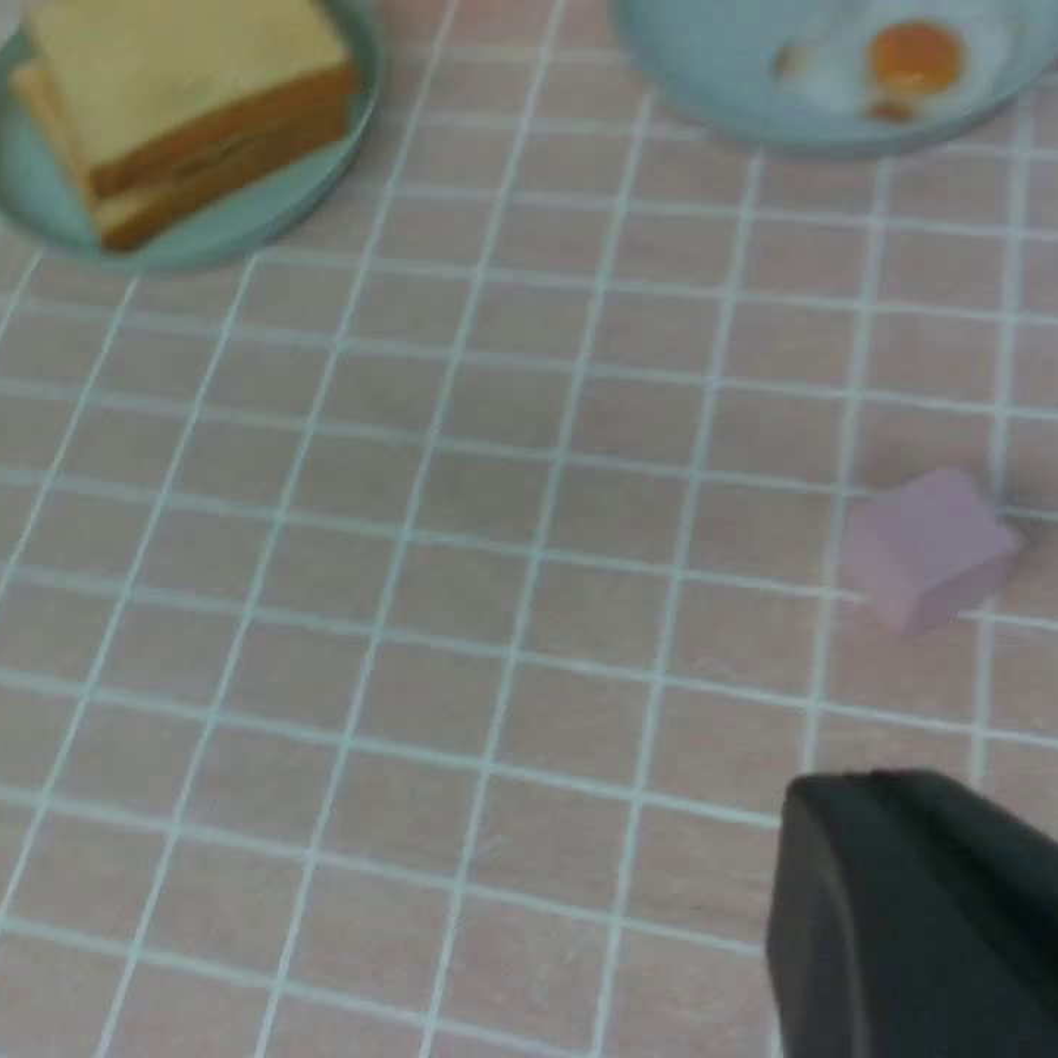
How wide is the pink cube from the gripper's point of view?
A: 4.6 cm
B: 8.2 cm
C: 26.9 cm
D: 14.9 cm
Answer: A: 4.6 cm
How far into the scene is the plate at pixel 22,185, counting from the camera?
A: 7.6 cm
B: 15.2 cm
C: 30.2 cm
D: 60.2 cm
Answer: D: 60.2 cm
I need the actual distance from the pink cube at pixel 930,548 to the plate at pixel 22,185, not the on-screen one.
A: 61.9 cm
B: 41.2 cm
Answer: B: 41.2 cm
